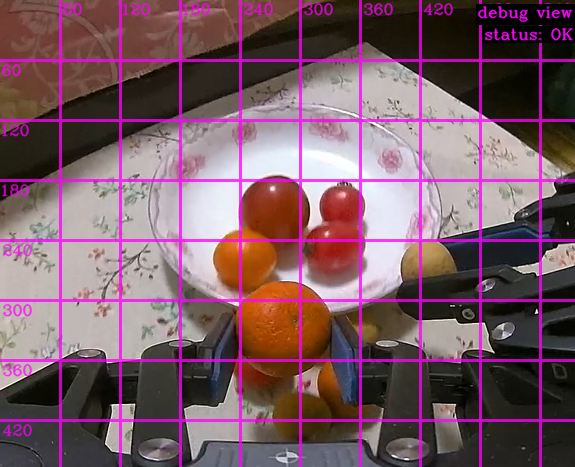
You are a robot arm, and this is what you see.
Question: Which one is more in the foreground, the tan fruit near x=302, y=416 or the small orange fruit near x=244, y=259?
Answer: The closer one is the tan fruit.

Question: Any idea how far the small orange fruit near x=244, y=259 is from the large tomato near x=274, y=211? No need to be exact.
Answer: Roughly 0.03 metres in a straight line.

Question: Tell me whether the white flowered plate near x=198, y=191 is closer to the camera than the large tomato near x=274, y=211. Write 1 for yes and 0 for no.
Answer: 0

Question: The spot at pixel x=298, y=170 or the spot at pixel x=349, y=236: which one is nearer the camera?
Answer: The spot at pixel x=349, y=236, I think.

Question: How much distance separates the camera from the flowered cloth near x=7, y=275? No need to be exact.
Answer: The camera is 0.24 metres from the flowered cloth near x=7, y=275.

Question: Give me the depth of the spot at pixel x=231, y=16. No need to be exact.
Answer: Depth: 0.32 metres.

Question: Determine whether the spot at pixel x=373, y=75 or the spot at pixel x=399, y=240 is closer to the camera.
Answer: The spot at pixel x=399, y=240, it seems.

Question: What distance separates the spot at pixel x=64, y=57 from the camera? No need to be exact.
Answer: 0.27 metres or so.

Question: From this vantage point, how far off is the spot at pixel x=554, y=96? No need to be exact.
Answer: 0.89 metres or so.

